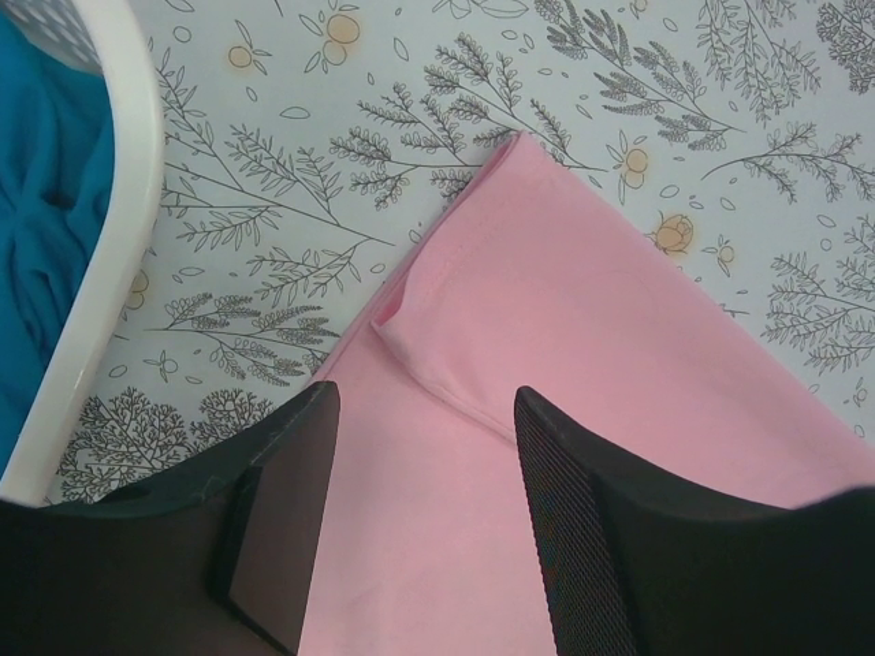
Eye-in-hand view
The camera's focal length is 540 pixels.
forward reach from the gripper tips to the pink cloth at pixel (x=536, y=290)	8.6 cm
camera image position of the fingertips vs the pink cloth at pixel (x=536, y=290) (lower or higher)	lower
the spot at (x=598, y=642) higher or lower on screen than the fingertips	lower
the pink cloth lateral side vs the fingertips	right
